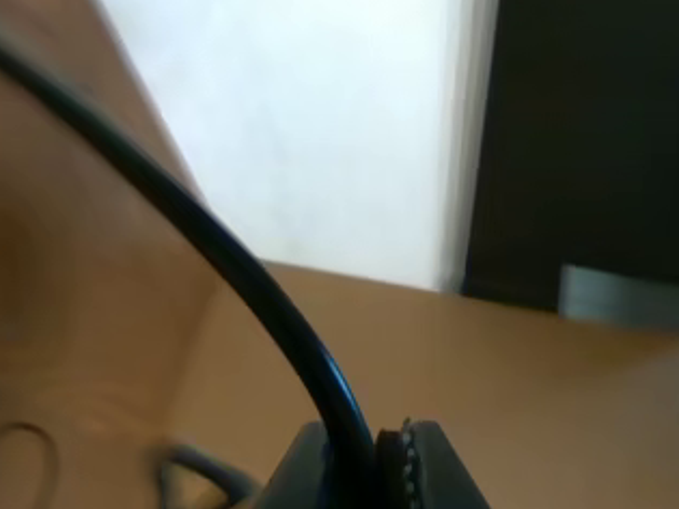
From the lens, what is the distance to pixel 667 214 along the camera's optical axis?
3.041 feet

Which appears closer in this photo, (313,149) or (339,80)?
(339,80)

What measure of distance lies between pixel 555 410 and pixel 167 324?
0.577m

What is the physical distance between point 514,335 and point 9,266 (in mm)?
731

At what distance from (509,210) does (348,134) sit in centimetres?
30.0

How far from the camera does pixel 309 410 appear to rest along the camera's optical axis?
107.7cm

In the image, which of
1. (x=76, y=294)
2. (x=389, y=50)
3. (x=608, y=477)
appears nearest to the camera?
(x=389, y=50)

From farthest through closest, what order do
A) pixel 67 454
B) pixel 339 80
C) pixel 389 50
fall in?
pixel 67 454, pixel 339 80, pixel 389 50

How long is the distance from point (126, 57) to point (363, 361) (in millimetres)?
576

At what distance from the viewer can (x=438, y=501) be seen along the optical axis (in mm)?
71

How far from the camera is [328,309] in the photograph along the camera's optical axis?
3.741 ft

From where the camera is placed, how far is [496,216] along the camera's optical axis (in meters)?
0.989

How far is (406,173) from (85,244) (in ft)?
1.219

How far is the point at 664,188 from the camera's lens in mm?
892

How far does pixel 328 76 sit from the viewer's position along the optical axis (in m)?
0.706

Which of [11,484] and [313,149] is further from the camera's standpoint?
[313,149]

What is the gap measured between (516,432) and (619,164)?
1.361 feet

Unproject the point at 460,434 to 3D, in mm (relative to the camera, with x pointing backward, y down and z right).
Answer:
(-1035, 262, 178)

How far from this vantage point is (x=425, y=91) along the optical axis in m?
0.694

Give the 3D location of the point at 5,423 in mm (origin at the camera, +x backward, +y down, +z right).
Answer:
(-692, 161, -318)

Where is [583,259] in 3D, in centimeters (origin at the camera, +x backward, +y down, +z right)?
(-104.1, 0.8, 36.8)

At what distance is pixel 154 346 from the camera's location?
0.986m

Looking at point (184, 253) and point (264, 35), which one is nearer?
point (264, 35)
